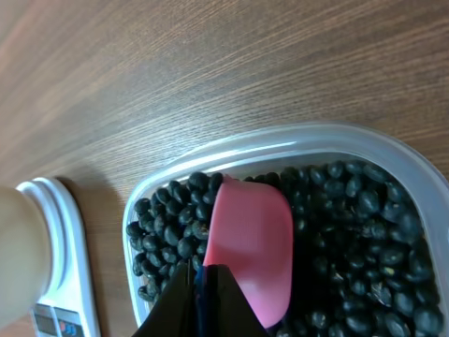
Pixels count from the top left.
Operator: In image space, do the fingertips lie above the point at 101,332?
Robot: Yes.
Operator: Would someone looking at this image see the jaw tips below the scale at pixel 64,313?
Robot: No.
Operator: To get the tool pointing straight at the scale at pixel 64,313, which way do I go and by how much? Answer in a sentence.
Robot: Move the gripper 16.5 centimetres left and 23.1 centimetres down.
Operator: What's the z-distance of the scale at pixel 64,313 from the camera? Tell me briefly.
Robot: About 35.4 centimetres.
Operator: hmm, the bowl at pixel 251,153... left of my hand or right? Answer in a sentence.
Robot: The answer is right.
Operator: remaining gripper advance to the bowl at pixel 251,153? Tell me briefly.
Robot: Close to 5.0 centimetres.
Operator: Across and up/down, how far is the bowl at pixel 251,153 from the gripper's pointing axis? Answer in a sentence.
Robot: The alignment correction needed for the bowl at pixel 251,153 in the gripper frame is 2.0 centimetres right and 2.2 centimetres up.
